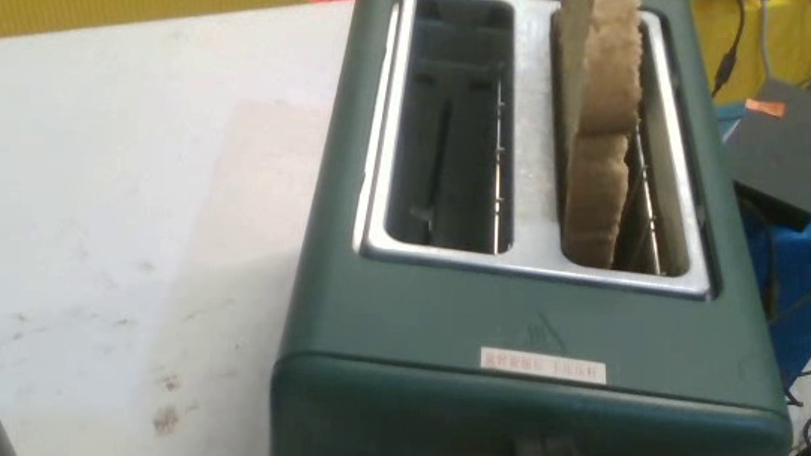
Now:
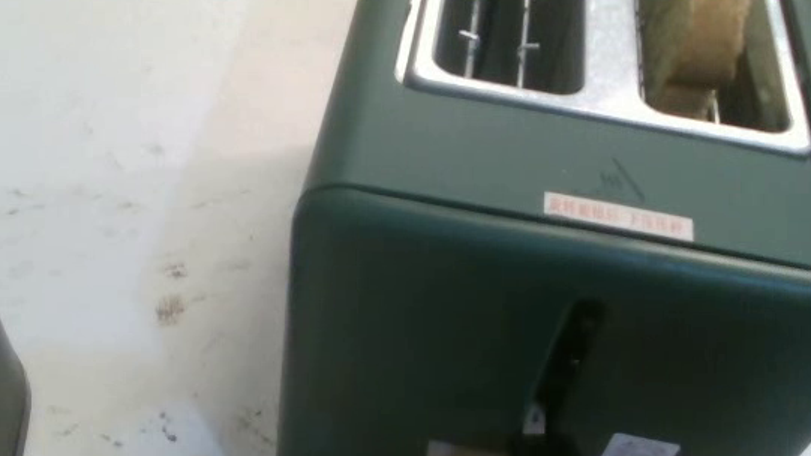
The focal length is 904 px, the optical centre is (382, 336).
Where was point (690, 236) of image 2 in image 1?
[603, 379]
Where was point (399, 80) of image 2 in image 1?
[356, 250]
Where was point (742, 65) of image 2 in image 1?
[654, 205]
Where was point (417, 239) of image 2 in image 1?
[376, 394]
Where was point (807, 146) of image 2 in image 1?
[704, 286]
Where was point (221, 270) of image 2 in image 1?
[211, 379]
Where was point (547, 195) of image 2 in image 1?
[483, 350]
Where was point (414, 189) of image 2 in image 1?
[371, 352]
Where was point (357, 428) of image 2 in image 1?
out of view
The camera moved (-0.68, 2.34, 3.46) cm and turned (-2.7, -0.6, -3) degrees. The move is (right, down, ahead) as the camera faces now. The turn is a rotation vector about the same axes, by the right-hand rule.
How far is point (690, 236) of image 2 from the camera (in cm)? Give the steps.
Same point in image 1: (603, 379)
Lens distortion: small
With the camera's turn undone = (603, 379) rotated by (2.7, 0.6, 3) degrees = (611, 348)
Shift in y = 348 - 236 = 112 px
Pixels from centre = 348 - 336 = 12 px
Depth = (focal length * move down - pixels from centre * move ahead) / shift = (904 * 2.34 - 12 * 3.46) / 112 = (2115.36 - 41.52) / 112 = 2073.84 / 112 = 18.5 cm
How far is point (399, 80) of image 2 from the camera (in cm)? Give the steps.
Same point in image 1: (356, 250)
Lens distortion: small
With the camera's turn undone = (356, 250) rotated by (2.7, 0.6, 3) degrees = (371, 206)
Shift in y = 206 - 80 = 126 px
Pixels from centre = 206 - 336 = -130 px
Depth = (focal length * move down - pixels from centre * move ahead) / shift = (904 * 2.34 - (-130) * 3.46) / 126 = (2115.36 - (-449.8)) / 126 = 2565.16 / 126 = 20.4 cm
